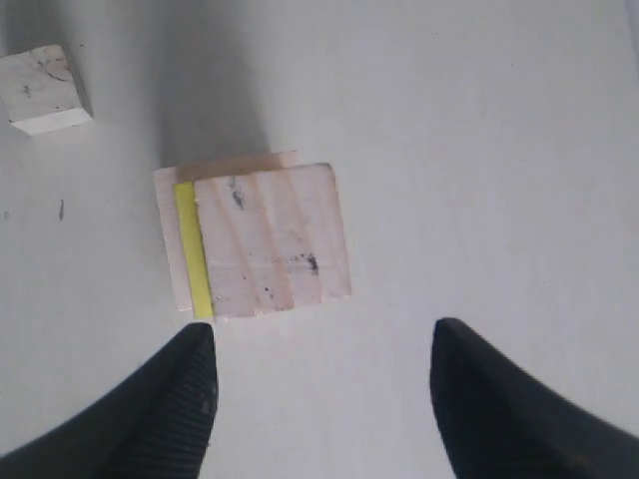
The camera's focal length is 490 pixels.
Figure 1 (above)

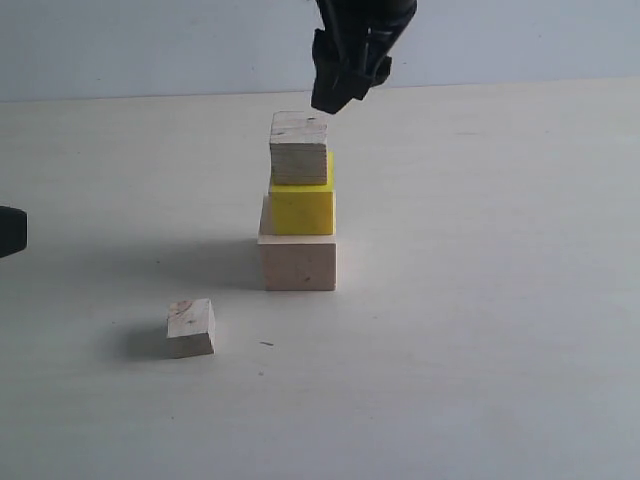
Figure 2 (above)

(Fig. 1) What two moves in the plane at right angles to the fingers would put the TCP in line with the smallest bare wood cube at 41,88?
left 0.170 m and up 0.043 m
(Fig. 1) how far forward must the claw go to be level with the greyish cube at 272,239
roughly 0.064 m
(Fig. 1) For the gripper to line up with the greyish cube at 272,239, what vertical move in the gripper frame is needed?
up 0.005 m
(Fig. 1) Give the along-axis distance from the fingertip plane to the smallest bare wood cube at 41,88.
roughly 0.217 m
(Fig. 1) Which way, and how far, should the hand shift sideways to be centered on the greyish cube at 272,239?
left 0.018 m
